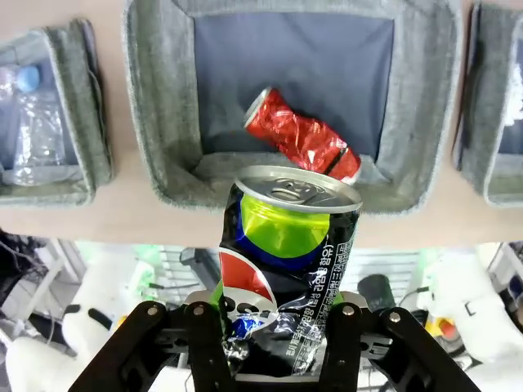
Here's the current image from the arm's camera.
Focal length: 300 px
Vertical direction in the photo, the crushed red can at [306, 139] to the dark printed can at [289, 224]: down.
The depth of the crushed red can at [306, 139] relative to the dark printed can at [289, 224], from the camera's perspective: farther.
